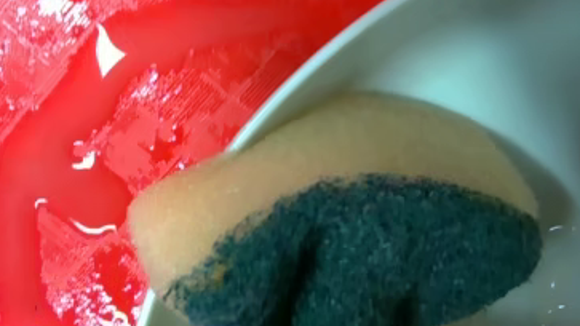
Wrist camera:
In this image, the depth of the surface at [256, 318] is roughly 7.6 cm.
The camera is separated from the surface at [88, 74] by 9.3 cm.
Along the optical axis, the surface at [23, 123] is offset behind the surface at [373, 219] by 2.3 cm.
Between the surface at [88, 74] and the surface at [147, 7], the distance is 1.6 cm.
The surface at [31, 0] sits 9.0 cm from the camera.
